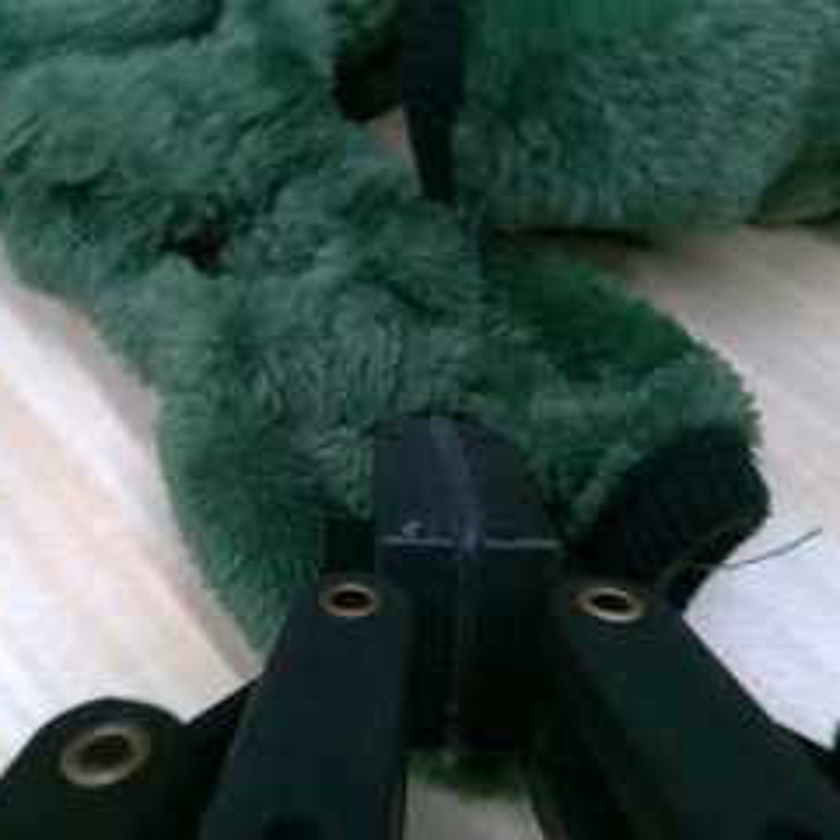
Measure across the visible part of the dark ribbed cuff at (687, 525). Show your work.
Physical span ~ 1.3 cm
Edges: (630, 471), (721, 558)
Apparent span = sqrt((721 - 630)**2 + (558 - 471)**2) = 126 px
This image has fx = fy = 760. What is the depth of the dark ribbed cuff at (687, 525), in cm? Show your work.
Distance = focal length * physical span / apparent span = 760 * 1.3 / 126 = 7.8 cm
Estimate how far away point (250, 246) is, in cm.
11.6
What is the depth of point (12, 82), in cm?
11.9
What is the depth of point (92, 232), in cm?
11.3
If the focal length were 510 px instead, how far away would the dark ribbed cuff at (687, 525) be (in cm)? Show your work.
Distance = focal length * physical span / apparent span = 510 * 1.3 / 126 = 5.3 cm
